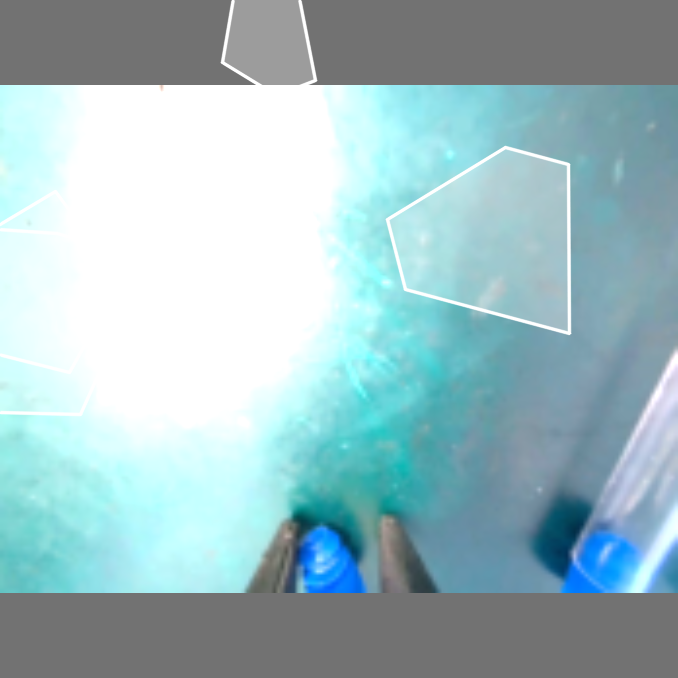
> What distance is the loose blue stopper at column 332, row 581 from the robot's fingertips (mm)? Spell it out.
Nine millimetres
